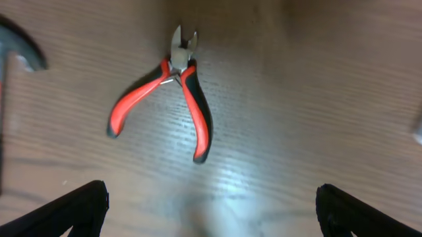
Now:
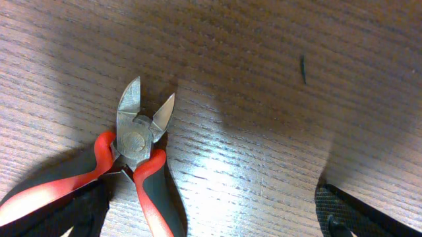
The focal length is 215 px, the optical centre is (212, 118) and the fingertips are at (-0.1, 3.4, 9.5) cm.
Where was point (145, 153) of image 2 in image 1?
[185, 64]
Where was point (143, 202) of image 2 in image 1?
[185, 91]
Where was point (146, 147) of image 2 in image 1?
[185, 62]
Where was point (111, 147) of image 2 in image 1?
[168, 64]
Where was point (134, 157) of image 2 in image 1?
[180, 67]
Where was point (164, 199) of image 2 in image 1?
[195, 91]
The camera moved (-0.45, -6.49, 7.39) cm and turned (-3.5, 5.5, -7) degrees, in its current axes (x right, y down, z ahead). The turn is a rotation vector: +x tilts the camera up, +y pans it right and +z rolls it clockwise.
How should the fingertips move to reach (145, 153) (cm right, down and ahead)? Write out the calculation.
Same point in image 1: (185, 64)
Lens distortion: small
Without the rotation = (185, 64) rotated by (3.5, -5.5, 7) degrees = (171, 45)
Disparity in y = 45 - 153 = -108 px
Pixels from centre = 45 - 118 = -73 px
Depth = (focal length * move down - pixels from centre * move ahead) / disparity = (215 * (-6.49) - (-73) * 7.39) / (-108) = (-1395.35 - (-539.47)) / (-108) = -855.88 / (-108) = 7.9 cm
Right of the camera = (x - centre x) * depth / focal length = (145 - 212) * 7.9 / 215 = -2.5 cm
Down from the camera = (y - centre y) * depth / focal length = (153 - 118) * 7.9 / 215 = 1.3 cm
Offset = (right, down, depth) - fingertips = (-2.5, 1.3, 7.9) - (-0.1, 3.4, 9.5) = (-2.4, -2.1, -1.6) cm
Between the fingers? no
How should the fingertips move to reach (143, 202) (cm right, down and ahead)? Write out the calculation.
Same point in image 1: (185, 91)
Lens distortion: small
Without the rotation = (185, 91) rotated by (3.5, -5.5, 7) degrees = (168, 73)
Disparity in y = 73 - 202 = -129 px
Pixels from centre = 73 - 118 = -45 px
Depth = (focal length * move down - pixels from centre * move ahead) / disparity = (215 * (-6.49) - (-45) * 7.39) / (-129) = (-1395.35 - (-332.55)) / (-129) = -1062.8 / (-129) = 8.2 cm
Right of the camera = (x - centre x) * depth / focal length = (143 - 212) * 8.2 / 215 = -2.6 cm
Down from the camera = (y - centre y) * depth / focal length = (202 - 118) * 8.2 / 215 = 3.2 cm
Offset = (right, down, depth) - fingertips = (-2.6, 3.2, 8.2) - (-0.1, 3.4, 9.5) = (-2.5, -0.2, -1.3) cm
Between the fingers? maybe
